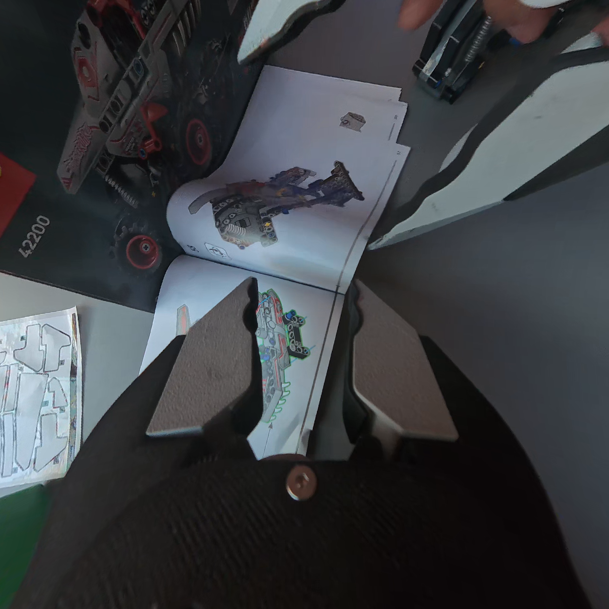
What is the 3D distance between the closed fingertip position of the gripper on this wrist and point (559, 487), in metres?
0.204

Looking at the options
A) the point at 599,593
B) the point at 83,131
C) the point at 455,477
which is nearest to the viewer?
the point at 455,477

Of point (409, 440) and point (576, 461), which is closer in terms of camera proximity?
point (409, 440)

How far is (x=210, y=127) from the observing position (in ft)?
0.602

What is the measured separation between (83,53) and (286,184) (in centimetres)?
12.5

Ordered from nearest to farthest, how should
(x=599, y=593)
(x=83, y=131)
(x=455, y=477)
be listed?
(x=455, y=477) → (x=83, y=131) → (x=599, y=593)

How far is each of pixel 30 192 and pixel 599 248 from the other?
0.331 m

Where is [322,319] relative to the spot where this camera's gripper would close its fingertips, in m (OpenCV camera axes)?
(0.012, 0.025, 0.018)

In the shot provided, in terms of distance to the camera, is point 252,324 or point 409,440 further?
point 252,324

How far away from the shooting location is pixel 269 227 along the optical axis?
0.523 ft

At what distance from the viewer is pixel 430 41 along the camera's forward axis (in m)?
0.182

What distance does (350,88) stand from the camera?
22.4cm

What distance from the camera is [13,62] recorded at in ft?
0.269

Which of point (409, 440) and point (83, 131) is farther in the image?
point (83, 131)

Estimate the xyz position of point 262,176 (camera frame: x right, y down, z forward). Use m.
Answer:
(-0.034, -0.103, 0.205)

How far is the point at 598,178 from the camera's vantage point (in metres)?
0.197

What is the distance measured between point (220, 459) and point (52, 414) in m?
0.202

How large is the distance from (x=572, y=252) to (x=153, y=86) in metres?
0.289

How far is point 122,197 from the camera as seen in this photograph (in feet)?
0.435

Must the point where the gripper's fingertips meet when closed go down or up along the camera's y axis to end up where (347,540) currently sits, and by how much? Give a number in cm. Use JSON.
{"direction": "down", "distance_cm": 5.4}

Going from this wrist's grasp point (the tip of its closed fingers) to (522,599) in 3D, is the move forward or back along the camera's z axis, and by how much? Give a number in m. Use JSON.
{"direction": "back", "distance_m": 0.115}

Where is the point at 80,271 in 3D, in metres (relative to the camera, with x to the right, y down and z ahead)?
(-0.108, -0.016, 0.123)

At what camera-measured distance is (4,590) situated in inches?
4.57

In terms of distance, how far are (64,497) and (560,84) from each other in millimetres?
163

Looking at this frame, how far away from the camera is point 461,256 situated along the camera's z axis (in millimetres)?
191

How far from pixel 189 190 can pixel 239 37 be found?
0.124 metres

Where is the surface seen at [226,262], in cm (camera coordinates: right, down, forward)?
(-5.6, -3.0, 18.2)
